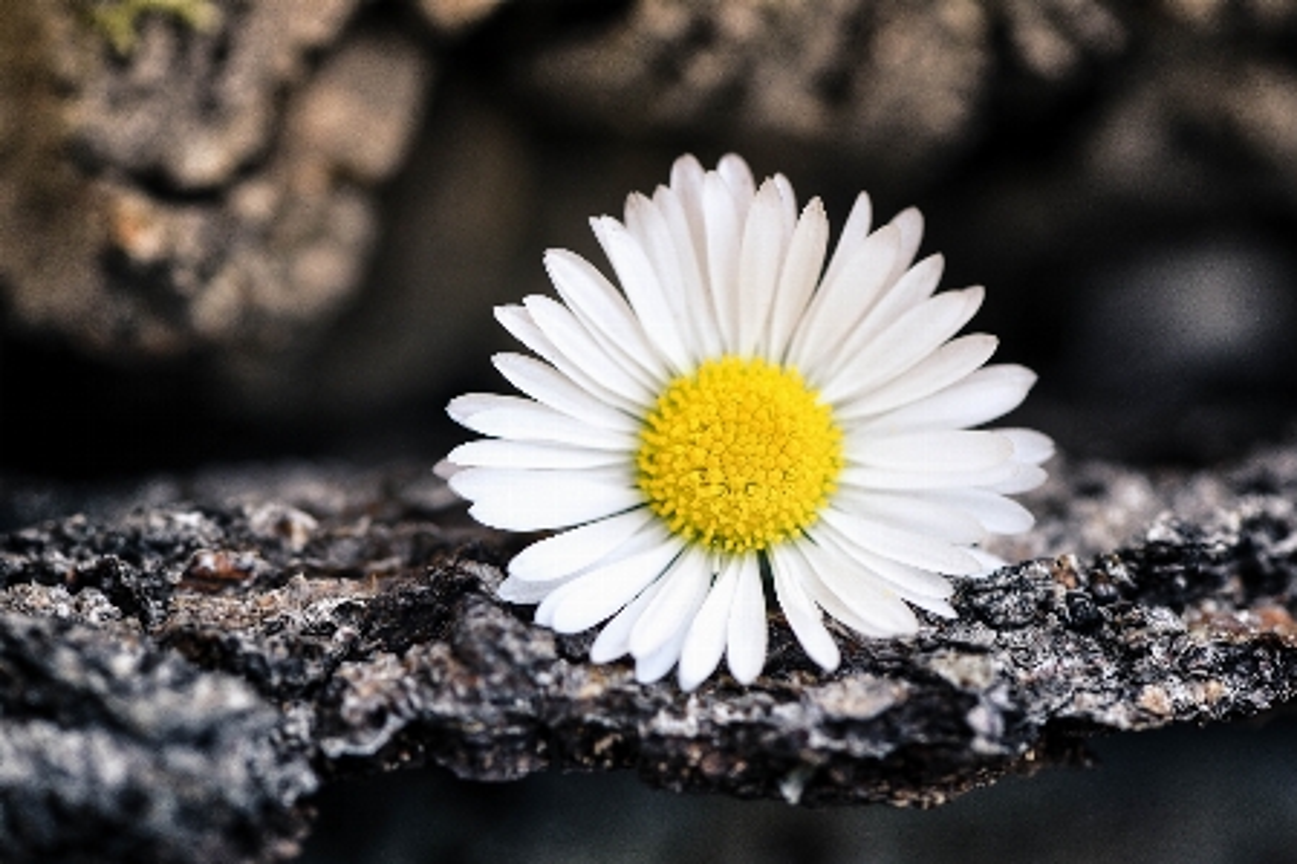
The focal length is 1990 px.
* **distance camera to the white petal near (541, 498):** 7.7 cm.
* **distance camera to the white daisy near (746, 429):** 7.7 cm.
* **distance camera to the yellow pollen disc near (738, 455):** 7.6 cm.
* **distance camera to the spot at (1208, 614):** 8.0 cm.
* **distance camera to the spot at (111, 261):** 9.2 cm.
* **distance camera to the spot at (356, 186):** 9.8 cm.
